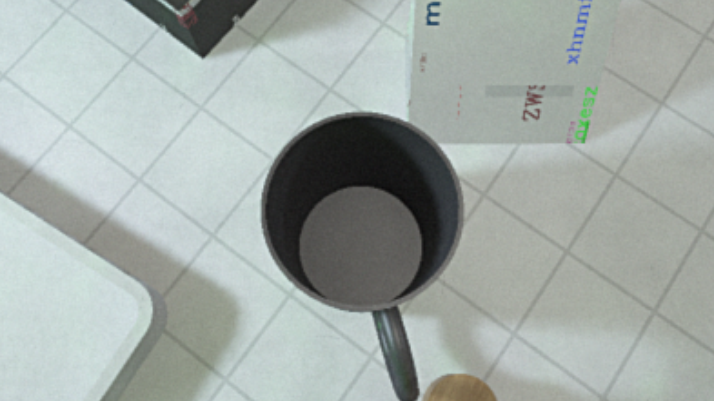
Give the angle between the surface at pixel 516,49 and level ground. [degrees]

56 degrees.

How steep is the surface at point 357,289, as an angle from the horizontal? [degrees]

0 degrees.

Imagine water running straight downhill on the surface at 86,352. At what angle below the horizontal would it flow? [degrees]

0 degrees.

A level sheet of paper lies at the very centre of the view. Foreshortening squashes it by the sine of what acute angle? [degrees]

77 degrees.

